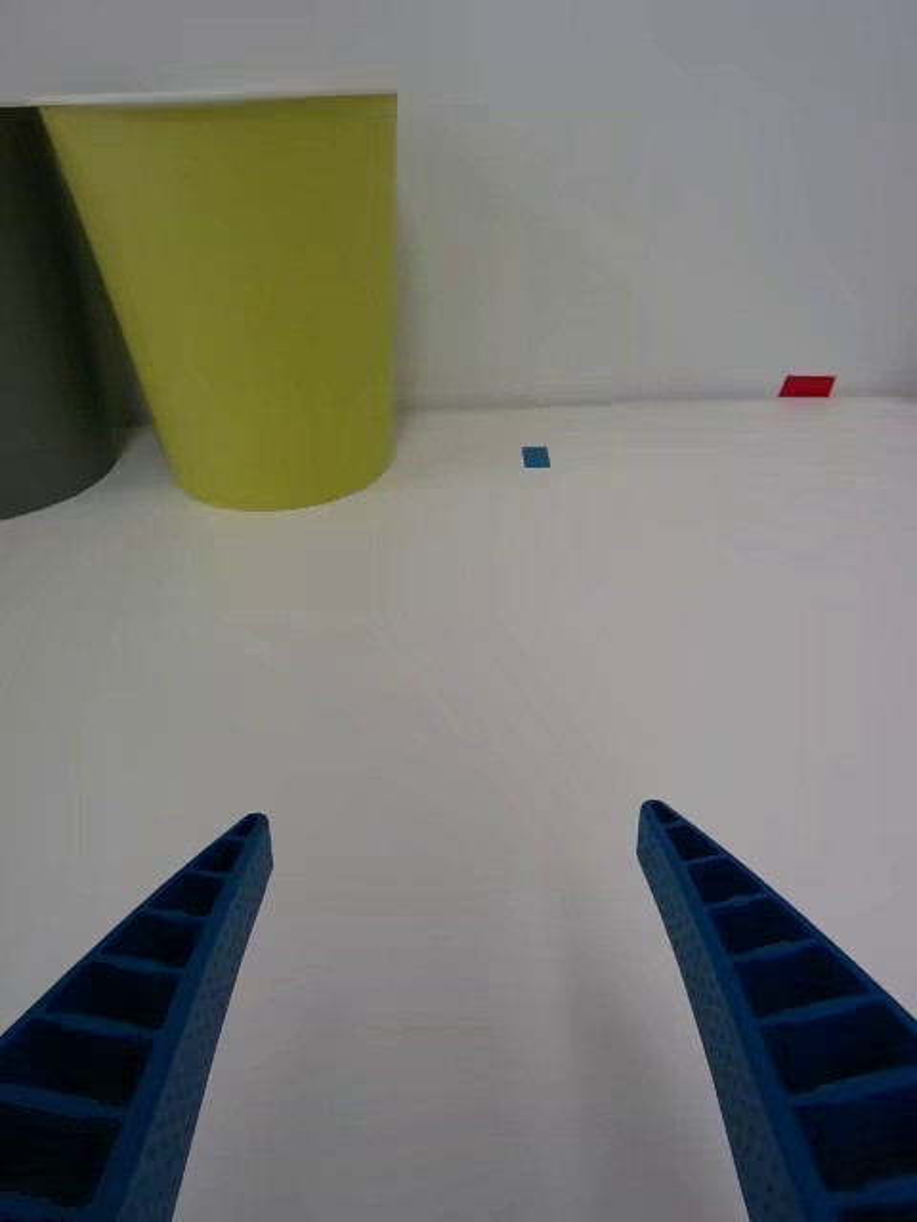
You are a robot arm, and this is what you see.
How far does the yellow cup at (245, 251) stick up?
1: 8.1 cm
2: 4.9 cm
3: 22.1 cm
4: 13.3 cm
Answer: 3
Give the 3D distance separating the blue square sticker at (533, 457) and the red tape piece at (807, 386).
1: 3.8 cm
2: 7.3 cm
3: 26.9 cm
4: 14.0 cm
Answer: 3
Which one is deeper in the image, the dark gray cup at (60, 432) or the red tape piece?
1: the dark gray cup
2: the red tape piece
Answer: 2
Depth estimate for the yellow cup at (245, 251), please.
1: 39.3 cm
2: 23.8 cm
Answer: 1
